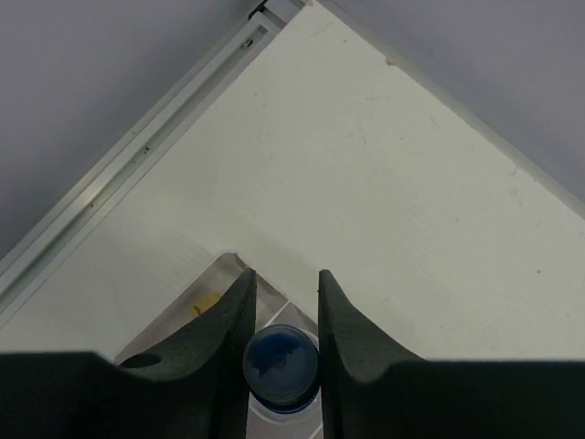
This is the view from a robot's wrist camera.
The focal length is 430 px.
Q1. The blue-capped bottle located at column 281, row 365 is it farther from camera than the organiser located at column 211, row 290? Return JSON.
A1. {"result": false}

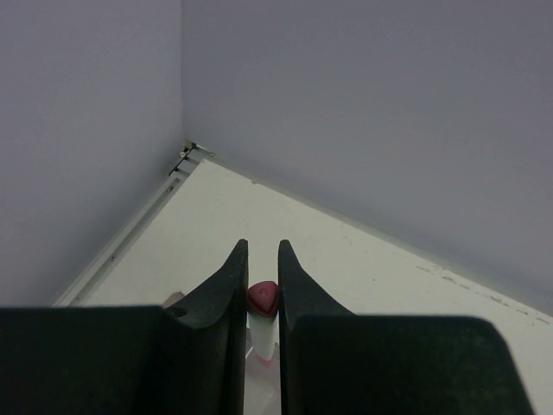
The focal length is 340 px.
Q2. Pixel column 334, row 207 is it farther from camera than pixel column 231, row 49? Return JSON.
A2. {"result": true}

